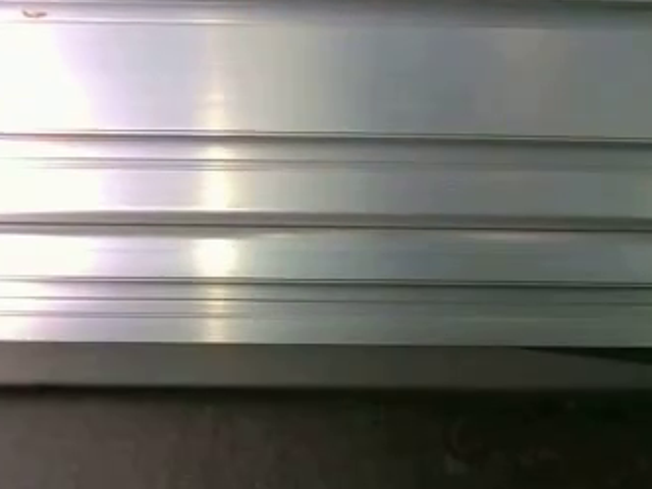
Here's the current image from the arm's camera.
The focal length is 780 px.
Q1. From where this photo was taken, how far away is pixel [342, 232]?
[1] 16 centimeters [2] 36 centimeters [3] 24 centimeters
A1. [3]

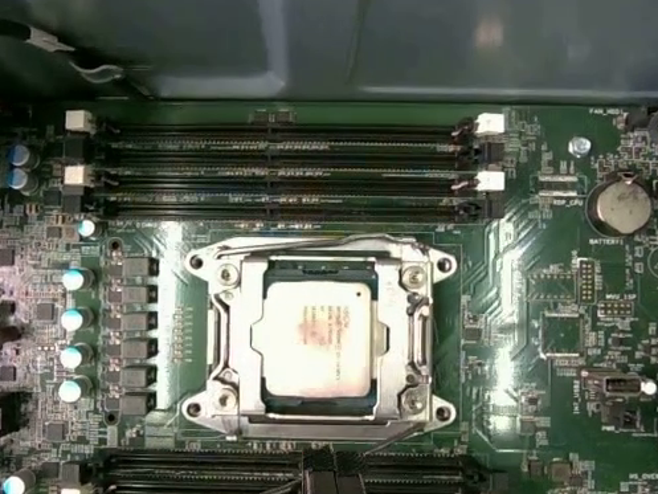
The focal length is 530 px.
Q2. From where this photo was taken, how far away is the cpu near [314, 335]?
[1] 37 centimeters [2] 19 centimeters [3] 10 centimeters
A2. [2]

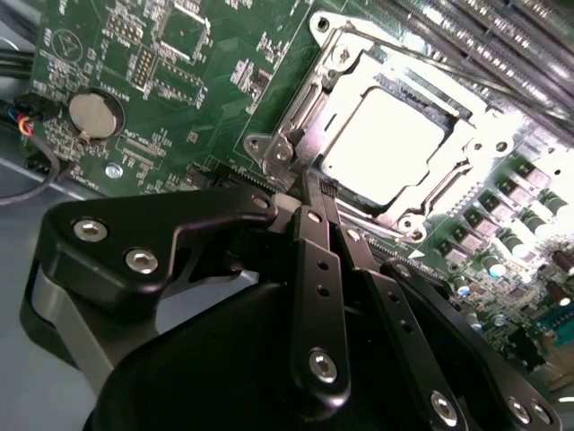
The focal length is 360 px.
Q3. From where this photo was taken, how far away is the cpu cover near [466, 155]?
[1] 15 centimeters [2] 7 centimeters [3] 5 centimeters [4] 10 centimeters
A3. [1]

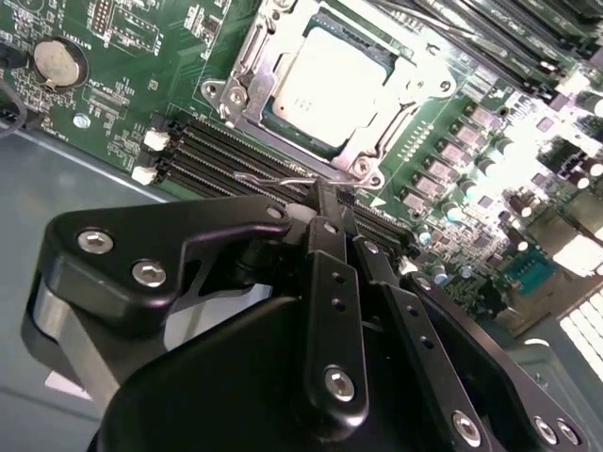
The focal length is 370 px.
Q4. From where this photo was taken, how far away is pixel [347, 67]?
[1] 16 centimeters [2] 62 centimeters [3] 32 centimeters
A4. [1]

